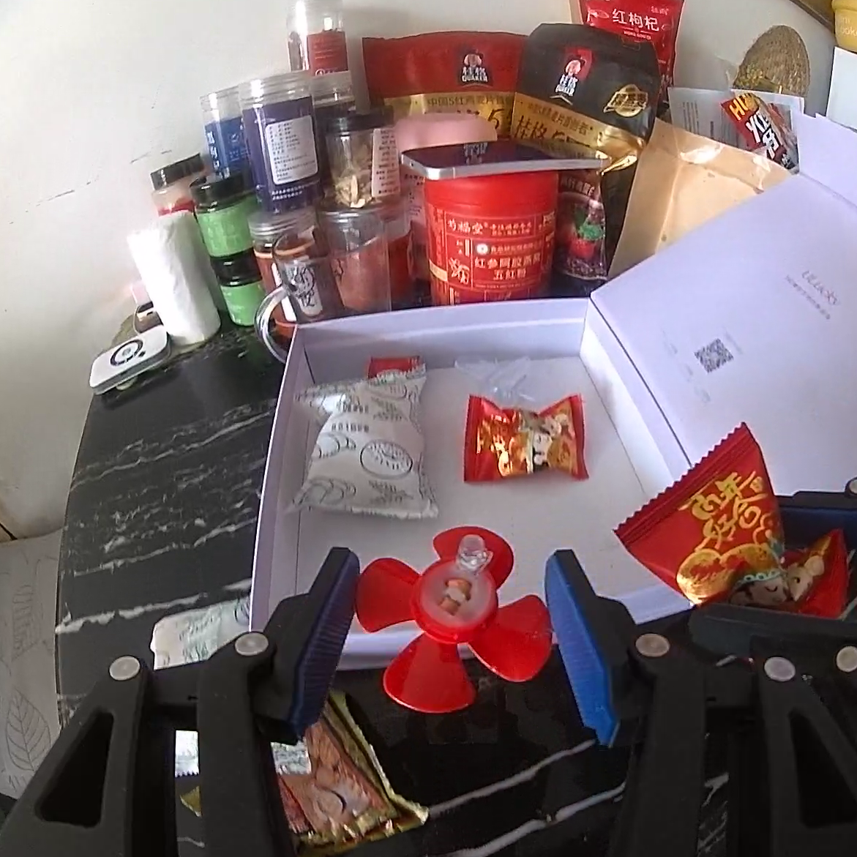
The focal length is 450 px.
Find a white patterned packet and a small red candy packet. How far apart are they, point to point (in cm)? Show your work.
White patterned packet: at (367, 453), depth ≈ 25.1 cm
Small red candy packet: at (506, 443), depth ≈ 28.6 cm
Offset in the image plane ≈ 8.2 cm
Depth offset = 28.6 - 25.1 = 3.5 cm
Straight-line distance = sqrt(offset in the image plane^2 + depth offset^2) = sqrt(8.2^2 + 3.5^2) = 8.9 cm
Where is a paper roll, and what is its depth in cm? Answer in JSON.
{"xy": [165, 252], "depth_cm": 33.6}
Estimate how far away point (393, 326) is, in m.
0.333
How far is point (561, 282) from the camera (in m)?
0.398
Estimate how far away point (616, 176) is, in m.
0.303
